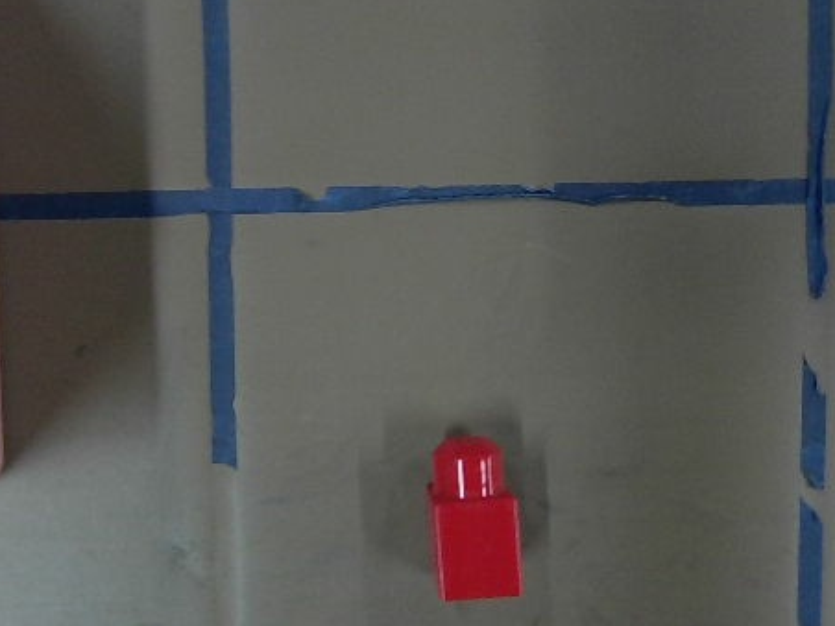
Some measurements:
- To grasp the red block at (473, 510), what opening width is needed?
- ~3.1 cm
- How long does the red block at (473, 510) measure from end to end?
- ~5.9 cm
